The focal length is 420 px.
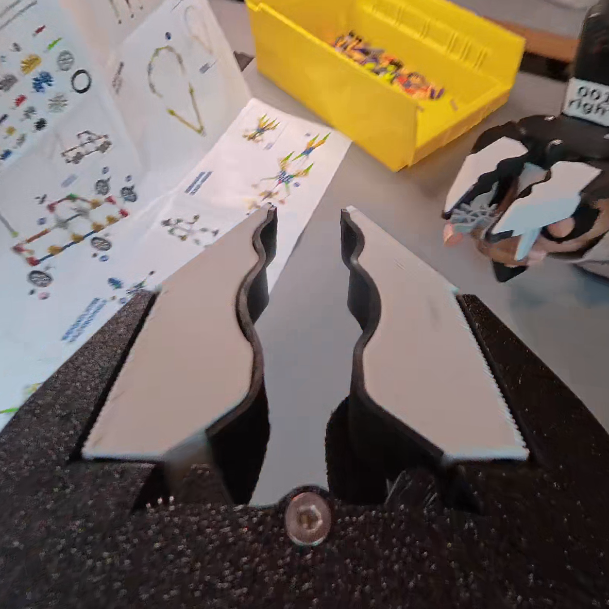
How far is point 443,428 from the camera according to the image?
2.73 inches

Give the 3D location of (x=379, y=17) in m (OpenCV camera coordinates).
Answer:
(0.112, -0.428, 0.565)

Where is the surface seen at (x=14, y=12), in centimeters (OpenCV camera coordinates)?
(-18.5, -18.7, 24.9)

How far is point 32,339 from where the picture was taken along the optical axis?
0.343 meters

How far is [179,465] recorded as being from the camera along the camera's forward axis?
67mm

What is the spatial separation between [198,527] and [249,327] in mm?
41

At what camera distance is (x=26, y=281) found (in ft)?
1.154

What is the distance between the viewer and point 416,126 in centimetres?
40.2

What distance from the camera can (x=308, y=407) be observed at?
336 millimetres

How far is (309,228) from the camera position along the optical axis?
1.401 ft

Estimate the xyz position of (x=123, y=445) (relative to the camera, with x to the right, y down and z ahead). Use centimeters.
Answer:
(-2.8, 2.1, 6.8)

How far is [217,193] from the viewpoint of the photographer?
0.440 meters

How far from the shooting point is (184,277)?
0.332ft
